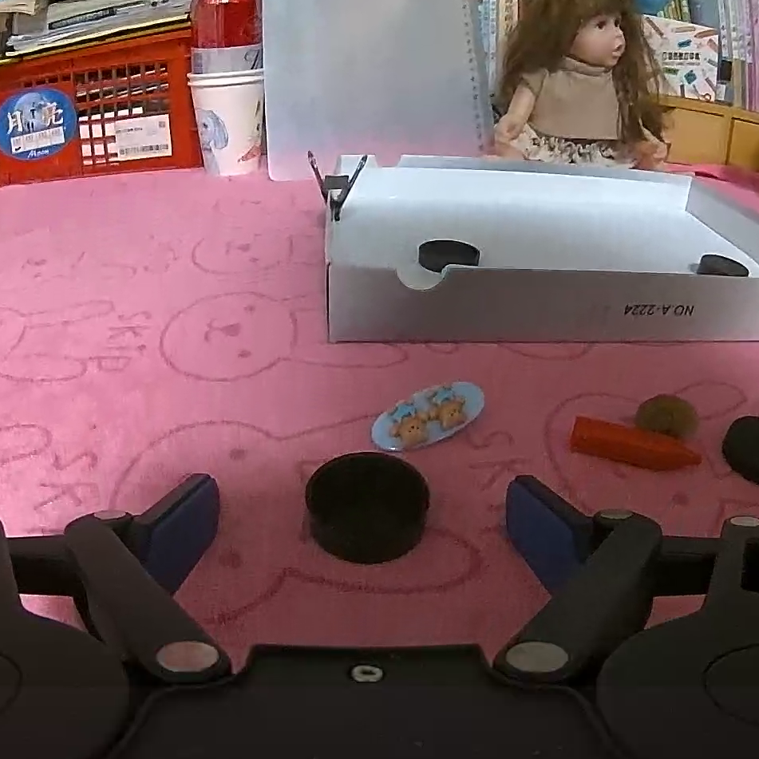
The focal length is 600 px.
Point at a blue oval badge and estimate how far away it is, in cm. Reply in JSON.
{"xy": [424, 418], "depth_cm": 19.4}
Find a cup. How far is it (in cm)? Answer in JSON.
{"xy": [230, 98], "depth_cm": 50.7}
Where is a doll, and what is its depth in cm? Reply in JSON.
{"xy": [579, 73], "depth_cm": 53.3}
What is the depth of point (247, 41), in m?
0.489
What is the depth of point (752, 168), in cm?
64.4
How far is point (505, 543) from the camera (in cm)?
16.0
